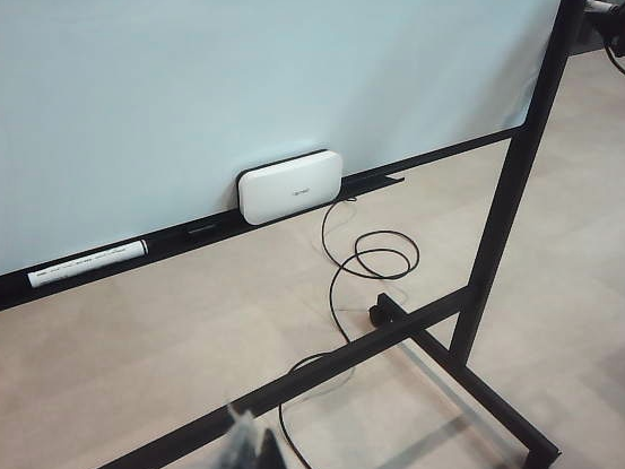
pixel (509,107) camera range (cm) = 76.5
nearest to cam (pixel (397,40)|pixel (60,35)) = pixel (60,35)
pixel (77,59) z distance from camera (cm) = 41.2
